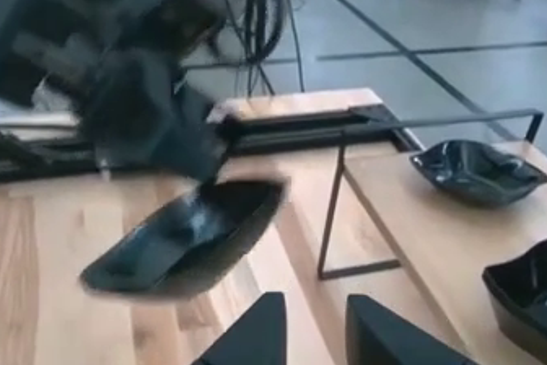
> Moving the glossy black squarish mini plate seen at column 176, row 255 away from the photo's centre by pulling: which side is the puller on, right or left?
left
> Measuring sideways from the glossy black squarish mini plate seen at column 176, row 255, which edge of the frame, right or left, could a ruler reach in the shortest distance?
left
